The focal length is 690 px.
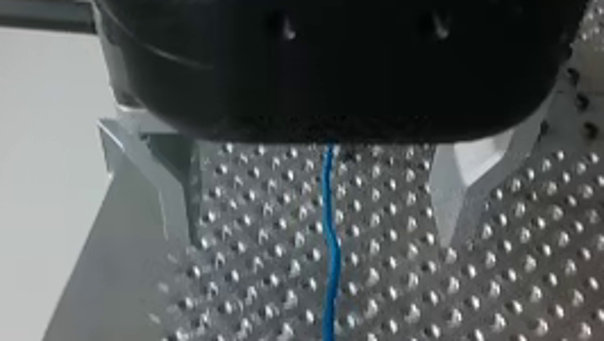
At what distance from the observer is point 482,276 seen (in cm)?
35.7

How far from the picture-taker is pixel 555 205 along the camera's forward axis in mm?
397

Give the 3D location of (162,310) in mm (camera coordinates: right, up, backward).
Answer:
(-68, -68, -331)

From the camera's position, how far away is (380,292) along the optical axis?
346 millimetres

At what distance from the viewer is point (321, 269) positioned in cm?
35.2

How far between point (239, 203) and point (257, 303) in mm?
73

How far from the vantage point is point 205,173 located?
16.02 inches

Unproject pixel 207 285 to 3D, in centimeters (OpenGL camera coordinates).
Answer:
(-4.7, -5.8, -34.3)

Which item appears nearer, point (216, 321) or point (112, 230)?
point (216, 321)

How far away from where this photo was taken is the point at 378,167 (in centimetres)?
41.6

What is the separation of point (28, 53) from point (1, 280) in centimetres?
69.0

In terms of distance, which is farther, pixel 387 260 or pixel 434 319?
pixel 387 260

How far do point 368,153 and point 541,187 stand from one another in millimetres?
101

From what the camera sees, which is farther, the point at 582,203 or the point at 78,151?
the point at 78,151

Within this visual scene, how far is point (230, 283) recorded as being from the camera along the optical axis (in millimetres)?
344

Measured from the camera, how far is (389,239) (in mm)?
376

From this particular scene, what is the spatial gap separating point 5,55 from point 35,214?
0.55 m

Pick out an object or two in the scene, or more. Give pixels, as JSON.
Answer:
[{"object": "cable", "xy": [332, 285]}]
